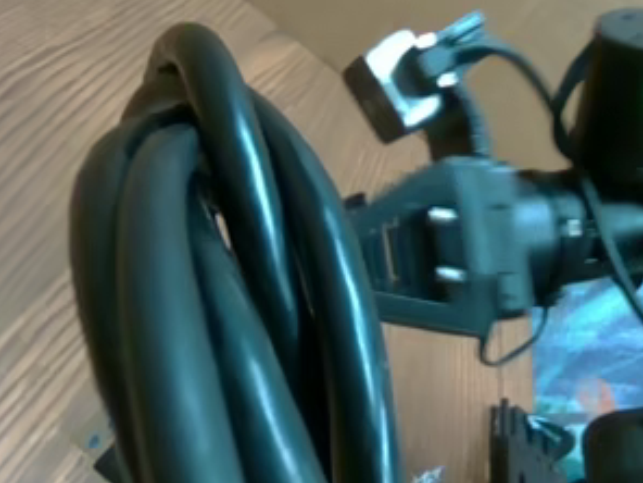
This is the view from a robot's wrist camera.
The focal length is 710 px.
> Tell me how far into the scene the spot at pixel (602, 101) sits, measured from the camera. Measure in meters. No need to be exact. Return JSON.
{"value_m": 0.30}
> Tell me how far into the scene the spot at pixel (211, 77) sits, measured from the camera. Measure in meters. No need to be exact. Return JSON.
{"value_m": 0.08}
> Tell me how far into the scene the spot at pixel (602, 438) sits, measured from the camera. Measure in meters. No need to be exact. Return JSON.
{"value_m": 0.45}
